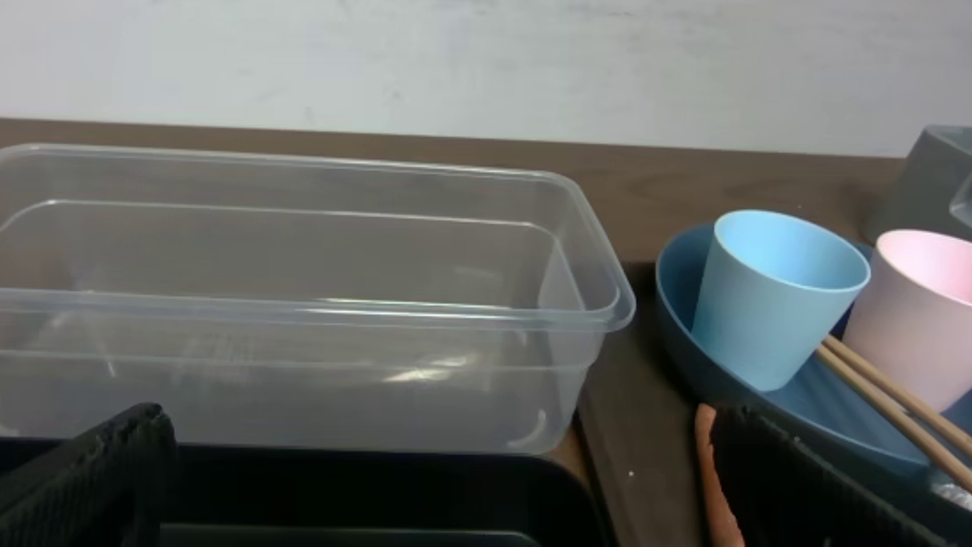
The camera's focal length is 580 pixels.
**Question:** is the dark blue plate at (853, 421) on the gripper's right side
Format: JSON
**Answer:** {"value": true}

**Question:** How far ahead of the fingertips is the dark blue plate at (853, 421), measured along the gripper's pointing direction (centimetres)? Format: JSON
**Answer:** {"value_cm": 16}

